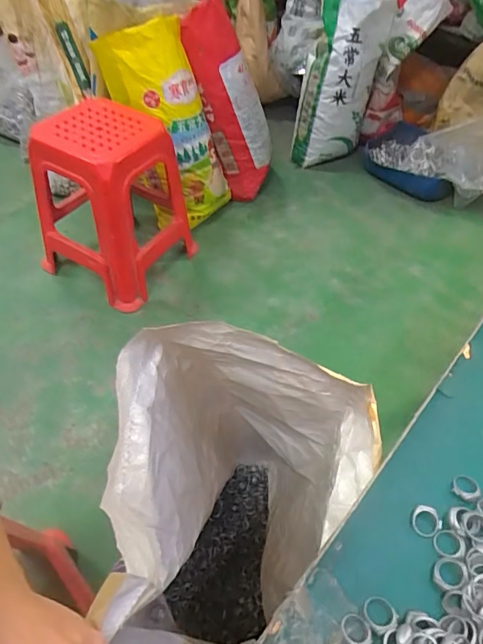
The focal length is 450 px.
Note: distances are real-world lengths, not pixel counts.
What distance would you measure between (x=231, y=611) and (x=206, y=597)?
5.5cm

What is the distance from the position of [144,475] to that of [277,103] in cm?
243.9

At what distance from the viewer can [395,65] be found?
1.879 metres

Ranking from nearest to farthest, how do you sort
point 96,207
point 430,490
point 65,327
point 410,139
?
point 430,490, point 96,207, point 65,327, point 410,139

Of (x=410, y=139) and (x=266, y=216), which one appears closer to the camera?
(x=266, y=216)

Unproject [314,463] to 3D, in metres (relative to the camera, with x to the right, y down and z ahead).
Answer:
(0.118, 0.230, 0.722)

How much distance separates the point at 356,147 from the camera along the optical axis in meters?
2.104

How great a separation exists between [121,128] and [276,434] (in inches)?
39.92

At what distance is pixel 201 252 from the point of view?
1719 millimetres

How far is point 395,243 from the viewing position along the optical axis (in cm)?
180.1

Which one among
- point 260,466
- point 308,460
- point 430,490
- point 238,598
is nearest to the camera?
point 430,490

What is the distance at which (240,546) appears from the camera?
94.0 centimetres

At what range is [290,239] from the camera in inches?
69.65

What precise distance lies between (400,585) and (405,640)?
1.86 inches

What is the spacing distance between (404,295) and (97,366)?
1.078m

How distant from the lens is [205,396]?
75.0 cm

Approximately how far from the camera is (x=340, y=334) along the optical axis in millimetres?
1481

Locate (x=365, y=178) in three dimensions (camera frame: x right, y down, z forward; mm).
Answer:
(587, -679, 2106)

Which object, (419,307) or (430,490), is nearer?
(430,490)

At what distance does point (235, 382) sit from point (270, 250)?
3.848 feet

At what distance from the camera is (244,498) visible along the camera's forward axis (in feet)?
3.373

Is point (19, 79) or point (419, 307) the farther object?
point (19, 79)

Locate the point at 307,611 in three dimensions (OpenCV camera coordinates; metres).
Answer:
(0.049, 0.213, 0.328)
